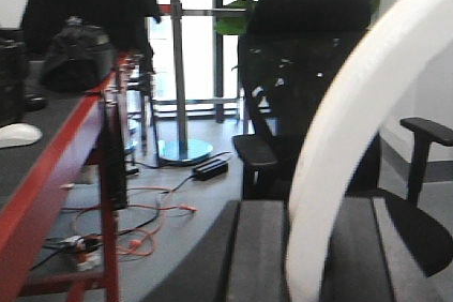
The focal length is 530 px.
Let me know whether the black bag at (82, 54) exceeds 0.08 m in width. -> Yes
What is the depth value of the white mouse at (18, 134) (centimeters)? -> 103.4 cm
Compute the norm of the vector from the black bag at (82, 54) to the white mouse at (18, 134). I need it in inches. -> 14.5 in
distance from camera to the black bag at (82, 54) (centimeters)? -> 135.9 cm
